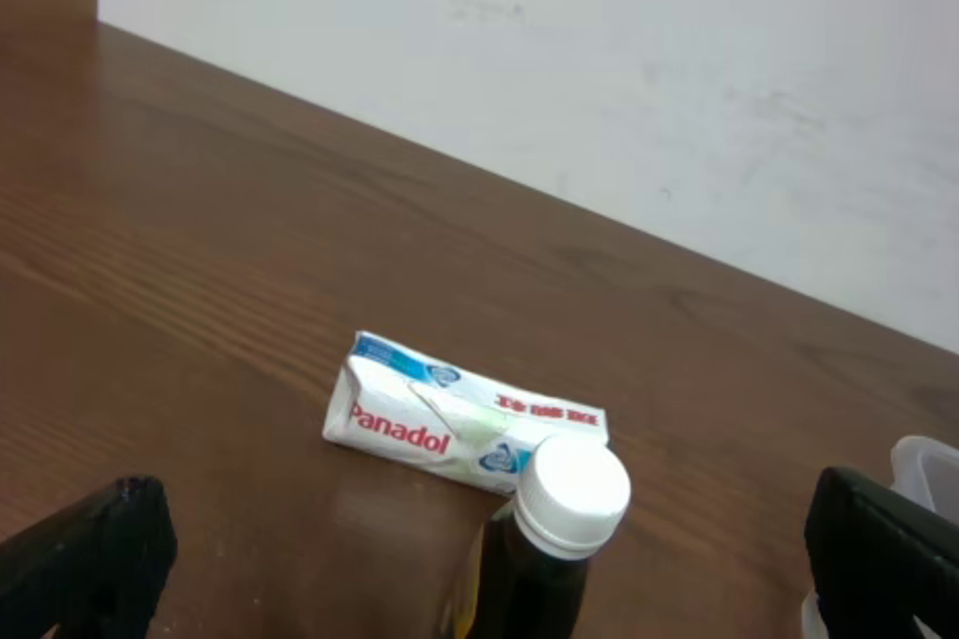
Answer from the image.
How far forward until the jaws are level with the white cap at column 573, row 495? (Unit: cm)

Approximately 6.6 cm

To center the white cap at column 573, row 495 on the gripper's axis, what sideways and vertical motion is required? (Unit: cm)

2.8 cm right, 6.4 cm down

